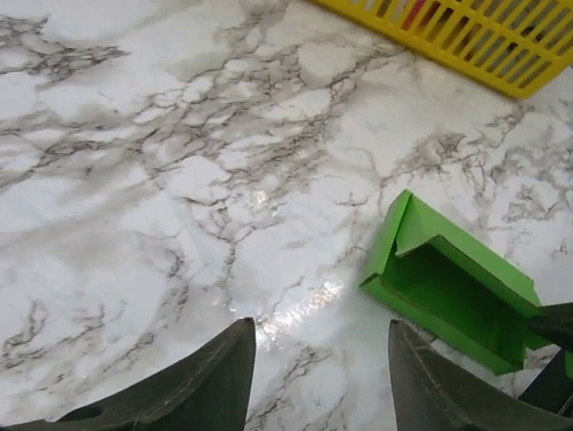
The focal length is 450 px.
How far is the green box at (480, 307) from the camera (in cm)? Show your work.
Real size ≈ 13.0 cm
Edges: (377, 234), (536, 347)
Size in the image = √((536 - 377)² + (347 - 234)²) = 195 px
Distance from the camera = focal length × real size / size in the image = 450 × 13.0 / 195 = 30.0 cm
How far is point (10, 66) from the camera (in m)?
0.291
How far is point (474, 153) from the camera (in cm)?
44.0
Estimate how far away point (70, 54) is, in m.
0.313
